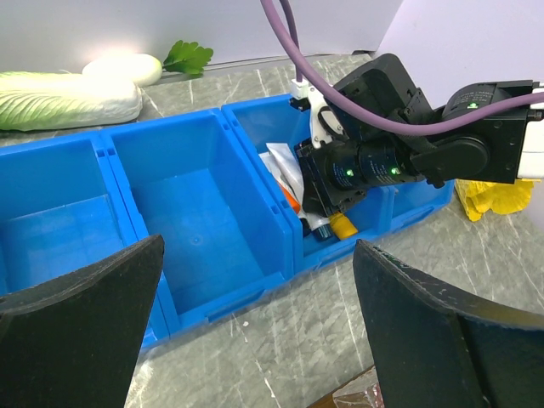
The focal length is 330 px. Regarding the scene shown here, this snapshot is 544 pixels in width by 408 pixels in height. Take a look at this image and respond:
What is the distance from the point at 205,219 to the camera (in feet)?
1.557

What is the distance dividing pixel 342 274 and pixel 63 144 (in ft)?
1.280

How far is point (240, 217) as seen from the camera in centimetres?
46.7

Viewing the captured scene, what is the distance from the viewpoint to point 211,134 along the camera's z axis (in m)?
0.460

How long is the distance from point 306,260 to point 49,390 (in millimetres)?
353

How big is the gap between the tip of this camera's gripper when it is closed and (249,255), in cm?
31.6

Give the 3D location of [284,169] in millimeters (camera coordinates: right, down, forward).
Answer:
(20, -55, 502)

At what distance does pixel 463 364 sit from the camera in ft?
0.210

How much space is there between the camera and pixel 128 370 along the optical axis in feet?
0.377

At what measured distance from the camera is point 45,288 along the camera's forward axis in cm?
8.8

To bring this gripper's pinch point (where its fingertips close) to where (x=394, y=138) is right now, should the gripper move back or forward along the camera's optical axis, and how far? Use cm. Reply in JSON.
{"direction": "forward", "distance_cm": 15.7}

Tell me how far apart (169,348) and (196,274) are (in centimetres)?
9.4

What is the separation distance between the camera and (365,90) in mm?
295

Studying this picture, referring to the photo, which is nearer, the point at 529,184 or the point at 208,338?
the point at 208,338

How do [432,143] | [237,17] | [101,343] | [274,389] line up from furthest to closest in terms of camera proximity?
[237,17] → [274,389] → [432,143] → [101,343]

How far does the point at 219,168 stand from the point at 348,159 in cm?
20.0

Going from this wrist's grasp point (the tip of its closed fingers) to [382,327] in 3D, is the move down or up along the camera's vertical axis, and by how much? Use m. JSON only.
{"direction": "down", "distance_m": 0.022}

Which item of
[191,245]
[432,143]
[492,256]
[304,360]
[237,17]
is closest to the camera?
[432,143]

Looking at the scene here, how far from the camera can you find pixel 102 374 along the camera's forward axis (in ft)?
0.319

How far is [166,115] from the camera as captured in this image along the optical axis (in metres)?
0.569

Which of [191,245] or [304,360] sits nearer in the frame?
[304,360]

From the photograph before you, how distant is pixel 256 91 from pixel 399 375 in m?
0.631

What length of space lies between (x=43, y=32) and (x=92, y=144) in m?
0.260

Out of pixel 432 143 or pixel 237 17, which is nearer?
pixel 432 143

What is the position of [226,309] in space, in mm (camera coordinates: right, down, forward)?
(-50, 116, 374)

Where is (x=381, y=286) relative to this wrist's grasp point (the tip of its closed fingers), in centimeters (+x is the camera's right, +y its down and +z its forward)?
(4.3, 0.9, -3.9)

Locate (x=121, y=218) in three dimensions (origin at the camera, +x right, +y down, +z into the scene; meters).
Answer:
(-0.149, 0.012, 0.330)
